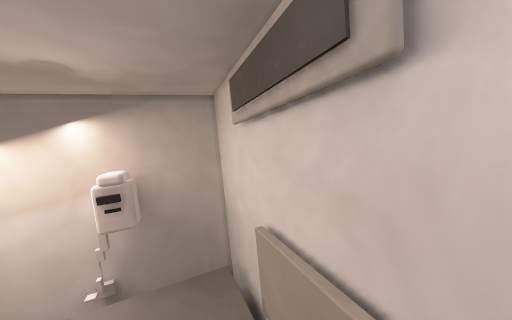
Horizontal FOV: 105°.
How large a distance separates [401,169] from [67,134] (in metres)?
2.333

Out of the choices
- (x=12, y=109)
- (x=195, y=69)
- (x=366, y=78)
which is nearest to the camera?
(x=366, y=78)

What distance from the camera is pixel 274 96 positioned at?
83.5cm

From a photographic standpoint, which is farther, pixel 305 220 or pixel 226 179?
pixel 226 179

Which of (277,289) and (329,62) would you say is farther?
(277,289)

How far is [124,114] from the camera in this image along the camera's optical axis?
1.856 meters

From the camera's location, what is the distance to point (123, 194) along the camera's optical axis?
1.597 meters

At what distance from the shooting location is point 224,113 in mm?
1854

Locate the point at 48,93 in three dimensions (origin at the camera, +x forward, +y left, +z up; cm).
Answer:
(163.0, 171.1, 54.8)

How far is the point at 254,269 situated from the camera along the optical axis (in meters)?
1.584

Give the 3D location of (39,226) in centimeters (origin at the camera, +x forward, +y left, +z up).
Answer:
(165.3, 181.1, -55.6)

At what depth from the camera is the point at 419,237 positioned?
0.451 metres

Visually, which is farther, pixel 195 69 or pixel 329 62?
pixel 195 69

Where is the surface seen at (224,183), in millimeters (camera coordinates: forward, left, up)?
(2200, 351, -262)

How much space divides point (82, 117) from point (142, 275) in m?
1.590

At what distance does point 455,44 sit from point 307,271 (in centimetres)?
77.8

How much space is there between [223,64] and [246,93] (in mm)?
471

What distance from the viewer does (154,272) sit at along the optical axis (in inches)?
79.14

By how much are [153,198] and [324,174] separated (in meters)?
1.827

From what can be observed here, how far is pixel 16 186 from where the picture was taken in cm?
158.9

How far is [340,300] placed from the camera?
24.30 inches

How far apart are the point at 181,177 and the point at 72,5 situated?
5.071 ft

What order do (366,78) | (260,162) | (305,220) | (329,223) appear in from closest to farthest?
1. (366,78)
2. (329,223)
3. (305,220)
4. (260,162)
